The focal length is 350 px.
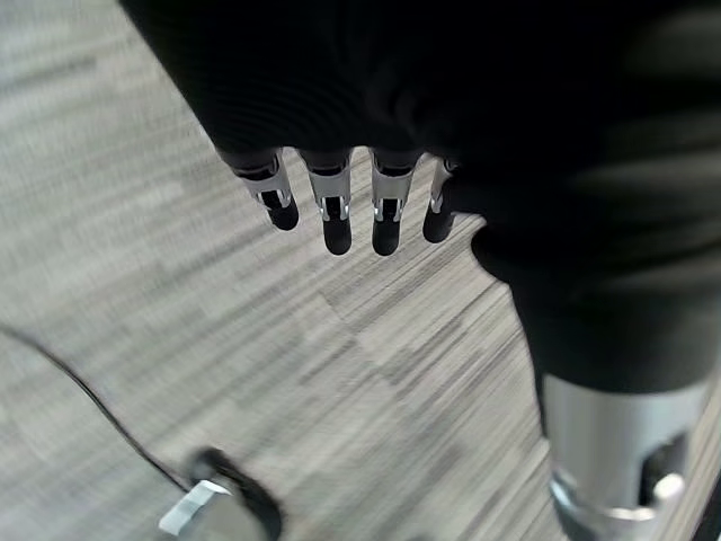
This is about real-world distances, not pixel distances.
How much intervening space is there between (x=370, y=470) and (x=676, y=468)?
539 millimetres

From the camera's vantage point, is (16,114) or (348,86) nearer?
(348,86)

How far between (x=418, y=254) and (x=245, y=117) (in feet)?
2.071

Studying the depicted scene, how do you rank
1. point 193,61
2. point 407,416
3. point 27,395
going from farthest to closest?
point 407,416 > point 27,395 > point 193,61

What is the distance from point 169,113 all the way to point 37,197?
8.93 inches

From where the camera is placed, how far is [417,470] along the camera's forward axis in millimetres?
610

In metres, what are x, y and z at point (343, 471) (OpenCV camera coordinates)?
(-0.043, 0.291, 0.563)

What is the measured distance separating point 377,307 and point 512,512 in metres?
0.462

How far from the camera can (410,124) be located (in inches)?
2.64

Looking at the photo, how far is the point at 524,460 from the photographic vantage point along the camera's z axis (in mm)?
693

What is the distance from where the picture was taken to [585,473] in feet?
0.372

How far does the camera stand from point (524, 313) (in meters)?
0.087

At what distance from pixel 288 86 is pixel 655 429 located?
12.0 centimetres

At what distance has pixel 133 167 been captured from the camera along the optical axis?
537mm

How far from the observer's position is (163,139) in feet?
1.839

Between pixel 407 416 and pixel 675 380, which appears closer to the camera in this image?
pixel 675 380

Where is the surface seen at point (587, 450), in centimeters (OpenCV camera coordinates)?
(6.5, 4.8, 10.6)

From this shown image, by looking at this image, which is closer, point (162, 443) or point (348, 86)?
point (348, 86)

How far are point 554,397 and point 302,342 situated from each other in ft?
1.664

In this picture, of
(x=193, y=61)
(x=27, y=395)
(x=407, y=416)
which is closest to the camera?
(x=193, y=61)

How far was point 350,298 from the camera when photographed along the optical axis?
24.52 inches

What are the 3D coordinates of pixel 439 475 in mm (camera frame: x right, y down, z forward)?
(124, 328, 623)

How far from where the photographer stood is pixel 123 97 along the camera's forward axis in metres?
0.550
